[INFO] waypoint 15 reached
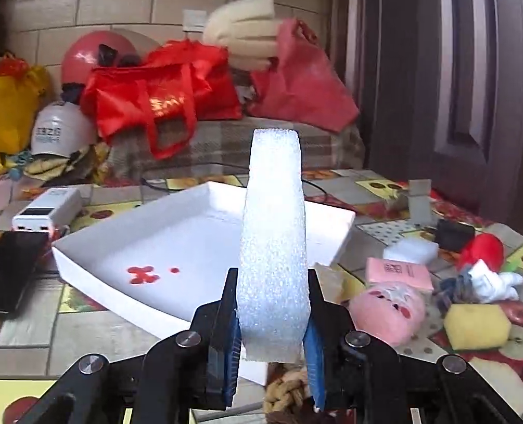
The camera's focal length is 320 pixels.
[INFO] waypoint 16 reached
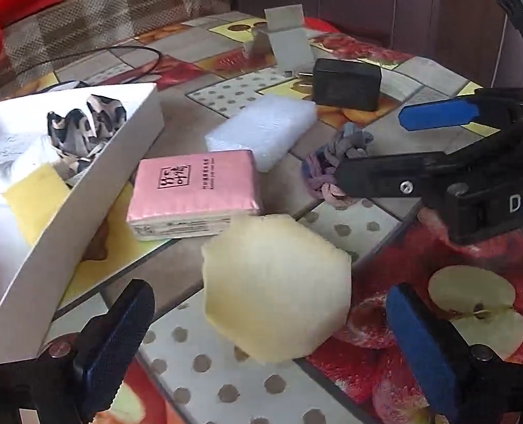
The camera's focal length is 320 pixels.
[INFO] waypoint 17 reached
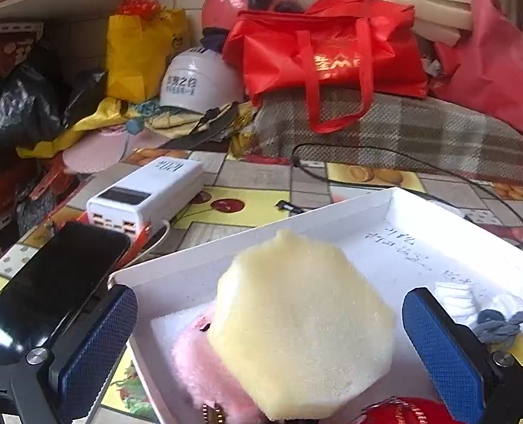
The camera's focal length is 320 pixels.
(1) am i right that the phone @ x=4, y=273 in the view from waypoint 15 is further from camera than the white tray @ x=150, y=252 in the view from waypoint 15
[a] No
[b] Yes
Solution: [a]
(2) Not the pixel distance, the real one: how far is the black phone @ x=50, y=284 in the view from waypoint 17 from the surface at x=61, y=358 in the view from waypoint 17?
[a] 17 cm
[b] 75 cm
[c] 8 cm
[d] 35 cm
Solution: [a]
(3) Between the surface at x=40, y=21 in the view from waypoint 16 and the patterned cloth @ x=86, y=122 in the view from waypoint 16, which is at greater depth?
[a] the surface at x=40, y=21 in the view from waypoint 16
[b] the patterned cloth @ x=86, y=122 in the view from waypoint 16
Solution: [a]
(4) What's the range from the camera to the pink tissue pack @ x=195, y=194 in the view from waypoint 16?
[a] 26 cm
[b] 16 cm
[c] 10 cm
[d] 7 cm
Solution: [b]
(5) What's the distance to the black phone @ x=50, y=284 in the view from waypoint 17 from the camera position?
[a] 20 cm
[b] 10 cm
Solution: [a]
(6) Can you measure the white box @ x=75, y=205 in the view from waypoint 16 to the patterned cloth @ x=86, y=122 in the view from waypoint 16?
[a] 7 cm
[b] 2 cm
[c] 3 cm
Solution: [a]
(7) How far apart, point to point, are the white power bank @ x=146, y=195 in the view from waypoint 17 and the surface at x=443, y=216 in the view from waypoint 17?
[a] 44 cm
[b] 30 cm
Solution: [b]
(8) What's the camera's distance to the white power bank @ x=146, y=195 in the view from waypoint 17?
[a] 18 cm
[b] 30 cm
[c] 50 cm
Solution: [b]
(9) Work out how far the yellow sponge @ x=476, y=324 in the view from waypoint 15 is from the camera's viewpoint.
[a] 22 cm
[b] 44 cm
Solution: [a]
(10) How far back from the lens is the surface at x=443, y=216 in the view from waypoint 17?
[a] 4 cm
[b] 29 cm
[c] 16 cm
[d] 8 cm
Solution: [b]
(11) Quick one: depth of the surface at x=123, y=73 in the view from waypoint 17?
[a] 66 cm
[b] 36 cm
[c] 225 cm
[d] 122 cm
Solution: [a]
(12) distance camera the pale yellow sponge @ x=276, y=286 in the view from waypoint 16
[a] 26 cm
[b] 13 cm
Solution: [b]
